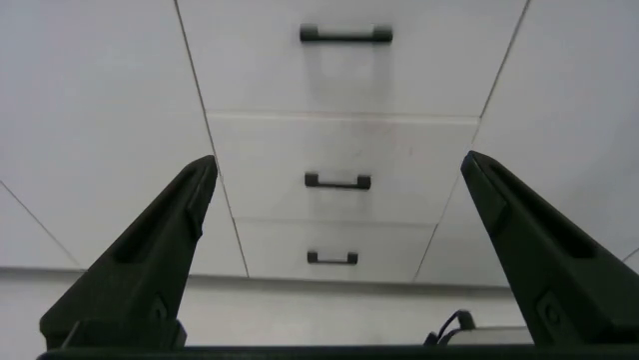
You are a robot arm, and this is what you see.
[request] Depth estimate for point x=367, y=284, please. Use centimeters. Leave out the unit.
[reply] 78.8
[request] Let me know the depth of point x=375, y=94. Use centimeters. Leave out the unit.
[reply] 41.8
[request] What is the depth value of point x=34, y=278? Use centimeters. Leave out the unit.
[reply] 76.7
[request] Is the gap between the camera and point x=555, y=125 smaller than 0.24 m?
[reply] No
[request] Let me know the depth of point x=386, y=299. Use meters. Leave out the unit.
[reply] 0.766
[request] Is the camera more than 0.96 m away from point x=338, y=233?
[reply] No
